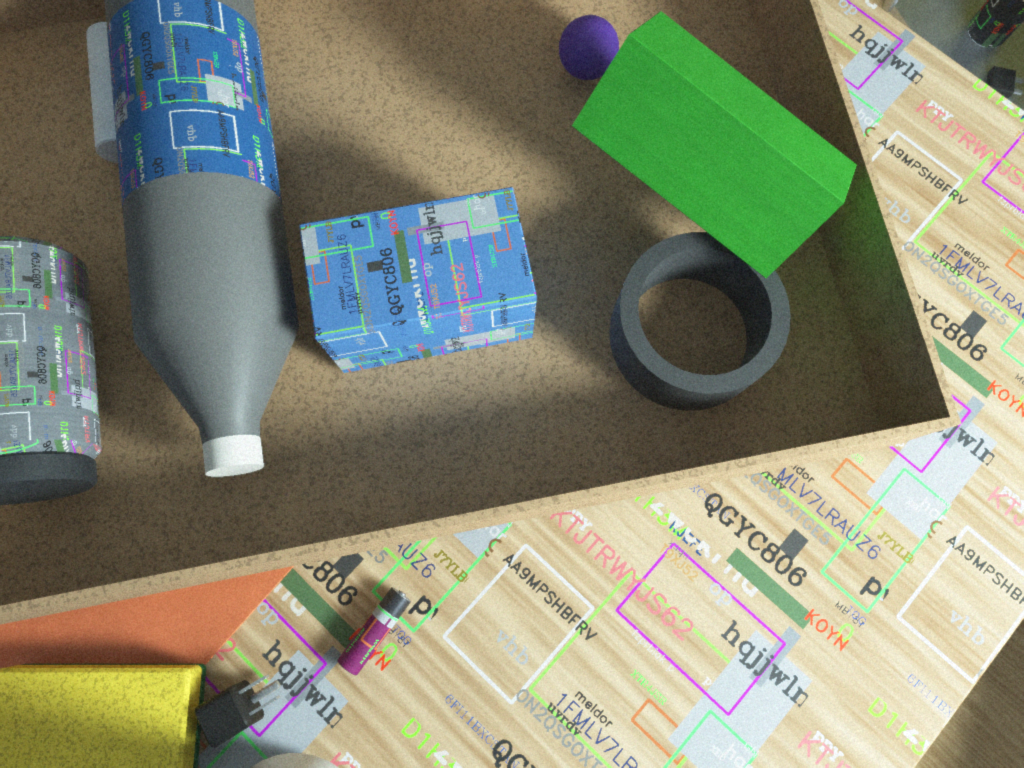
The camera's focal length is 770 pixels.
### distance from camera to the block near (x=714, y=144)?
I'd say 40.2 centimetres.

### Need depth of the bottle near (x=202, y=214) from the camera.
40.8 centimetres from the camera.

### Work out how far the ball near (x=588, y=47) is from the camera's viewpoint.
That's 49.1 centimetres.

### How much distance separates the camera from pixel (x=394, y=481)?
Maybe 46.2 centimetres.

